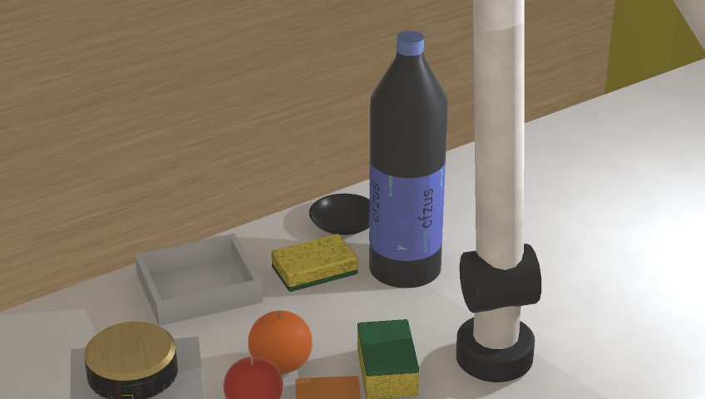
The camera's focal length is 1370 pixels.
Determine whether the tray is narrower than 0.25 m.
yes
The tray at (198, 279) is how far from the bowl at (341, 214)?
approx. 0.22 m
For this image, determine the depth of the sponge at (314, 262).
approx. 1.64 m
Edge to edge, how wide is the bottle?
approx. 0.09 m
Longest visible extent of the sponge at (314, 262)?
approx. 0.10 m
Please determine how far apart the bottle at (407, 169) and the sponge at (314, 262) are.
approx. 0.18 m
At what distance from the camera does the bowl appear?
approx. 1.77 m
